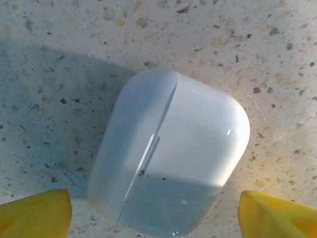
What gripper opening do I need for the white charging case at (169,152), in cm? 4.2 cm
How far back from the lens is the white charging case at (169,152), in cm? 7.3 cm
